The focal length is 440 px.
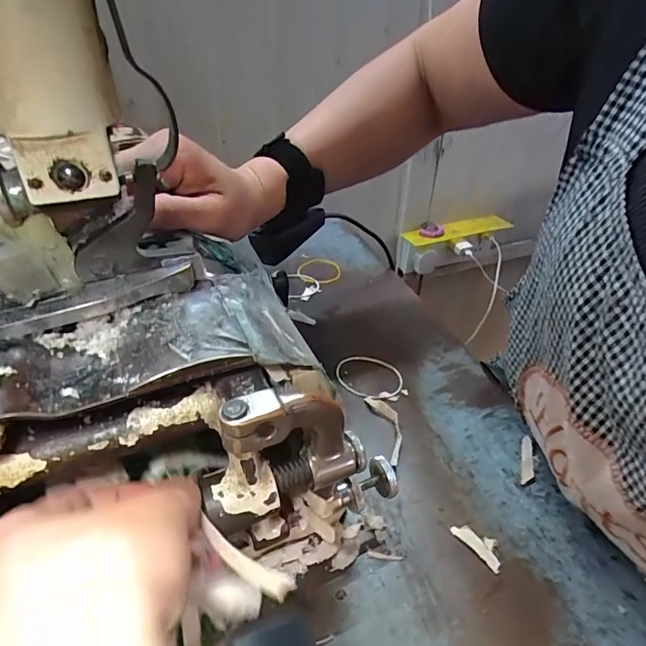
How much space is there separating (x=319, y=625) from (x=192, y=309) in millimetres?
173

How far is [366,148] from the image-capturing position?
1.188ft

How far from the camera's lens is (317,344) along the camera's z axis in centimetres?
41.2

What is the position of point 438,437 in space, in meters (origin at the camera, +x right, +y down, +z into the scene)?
(0.087, 0.086, 0.332)

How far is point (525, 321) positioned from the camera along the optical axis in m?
0.29

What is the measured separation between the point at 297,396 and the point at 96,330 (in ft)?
0.31

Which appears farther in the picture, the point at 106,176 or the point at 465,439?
the point at 465,439

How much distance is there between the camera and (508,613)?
0.766ft

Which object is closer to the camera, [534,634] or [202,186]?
[534,634]

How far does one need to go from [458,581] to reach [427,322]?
260mm

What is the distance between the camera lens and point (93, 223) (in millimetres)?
198

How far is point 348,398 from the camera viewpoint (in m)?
0.36

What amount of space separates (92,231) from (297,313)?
0.851 feet

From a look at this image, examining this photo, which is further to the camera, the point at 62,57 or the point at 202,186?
the point at 202,186

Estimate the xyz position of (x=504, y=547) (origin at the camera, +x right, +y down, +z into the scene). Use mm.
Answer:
(108, 134, 263)

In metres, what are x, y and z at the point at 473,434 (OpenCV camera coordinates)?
(0.114, 0.084, 0.334)

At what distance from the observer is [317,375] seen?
212 millimetres

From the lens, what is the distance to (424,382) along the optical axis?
0.38 metres

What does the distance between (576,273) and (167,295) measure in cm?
19.8

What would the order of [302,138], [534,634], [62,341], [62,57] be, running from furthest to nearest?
[302,138]
[534,634]
[62,341]
[62,57]

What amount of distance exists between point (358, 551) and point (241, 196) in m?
0.23

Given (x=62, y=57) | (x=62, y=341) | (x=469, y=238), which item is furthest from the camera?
(x=469, y=238)

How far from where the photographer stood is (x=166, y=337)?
7.35 inches
